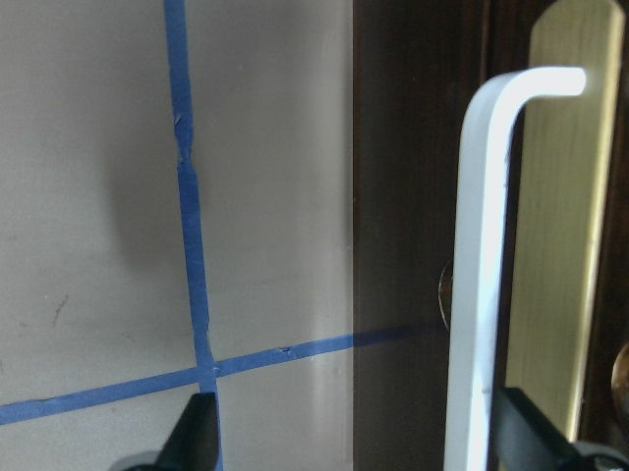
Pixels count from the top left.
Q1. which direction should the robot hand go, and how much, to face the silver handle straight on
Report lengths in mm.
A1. Shift it 41 mm right and 47 mm up.

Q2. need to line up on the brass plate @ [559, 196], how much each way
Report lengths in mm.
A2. It needs 61 mm right and 72 mm up.

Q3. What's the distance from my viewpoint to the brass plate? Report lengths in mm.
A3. Its depth is about 136 mm.

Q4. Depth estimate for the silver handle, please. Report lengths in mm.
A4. It's roughly 147 mm from the lens.

